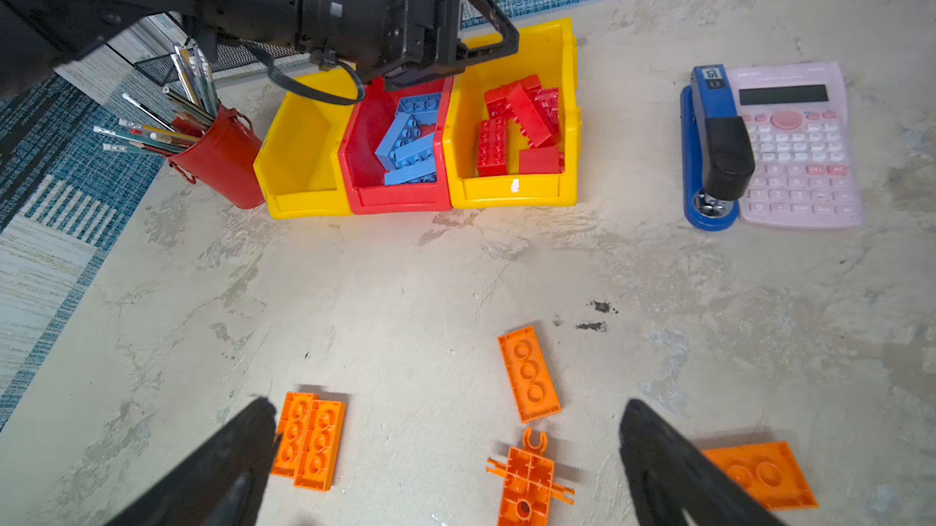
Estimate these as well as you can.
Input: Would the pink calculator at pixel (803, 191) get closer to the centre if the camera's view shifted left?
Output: no
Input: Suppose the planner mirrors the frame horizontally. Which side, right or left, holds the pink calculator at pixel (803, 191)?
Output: left
